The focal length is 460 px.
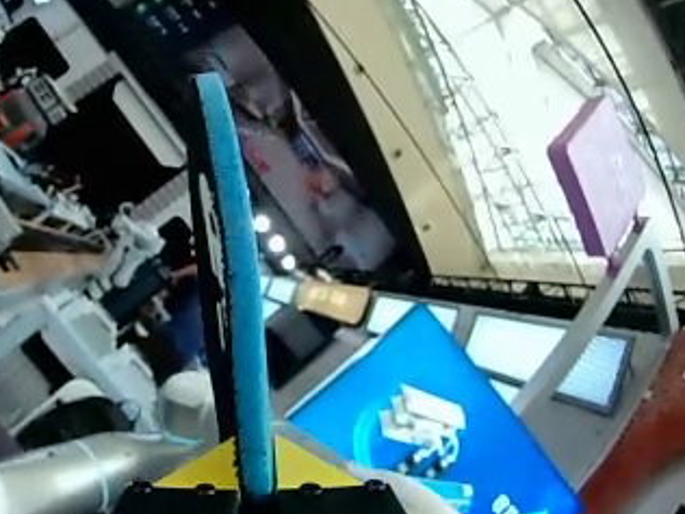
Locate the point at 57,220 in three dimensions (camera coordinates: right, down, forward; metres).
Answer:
(-2.837, -0.386, 3.957)

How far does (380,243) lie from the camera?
7125 mm

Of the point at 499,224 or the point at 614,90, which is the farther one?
the point at 499,224

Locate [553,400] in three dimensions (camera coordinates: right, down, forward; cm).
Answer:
(140.8, 90.4, 266.8)

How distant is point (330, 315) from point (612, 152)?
4.23 meters

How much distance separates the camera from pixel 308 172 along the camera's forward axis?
685.2cm

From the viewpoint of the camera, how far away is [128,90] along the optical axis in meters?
5.93

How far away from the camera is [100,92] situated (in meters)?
5.65

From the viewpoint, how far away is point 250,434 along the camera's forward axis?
9.0 cm

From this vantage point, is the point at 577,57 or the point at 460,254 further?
the point at 460,254

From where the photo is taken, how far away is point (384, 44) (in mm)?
6206

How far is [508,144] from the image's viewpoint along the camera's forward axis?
572.9 cm

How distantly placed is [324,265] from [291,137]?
199.9 cm

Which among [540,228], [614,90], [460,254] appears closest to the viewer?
[614,90]

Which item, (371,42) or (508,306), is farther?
(371,42)

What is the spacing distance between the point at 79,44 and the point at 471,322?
6.70m

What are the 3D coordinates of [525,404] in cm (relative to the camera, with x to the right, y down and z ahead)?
(80.3, 61.4, 178.6)

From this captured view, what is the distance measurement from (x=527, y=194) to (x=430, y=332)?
471.4 centimetres

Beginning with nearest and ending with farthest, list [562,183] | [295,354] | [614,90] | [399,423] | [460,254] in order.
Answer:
[399,423]
[562,183]
[614,90]
[295,354]
[460,254]

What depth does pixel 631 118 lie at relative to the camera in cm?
431.2

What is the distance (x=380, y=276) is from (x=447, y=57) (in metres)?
3.33

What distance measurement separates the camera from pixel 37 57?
5.32 meters

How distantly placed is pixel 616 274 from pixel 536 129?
4115 millimetres
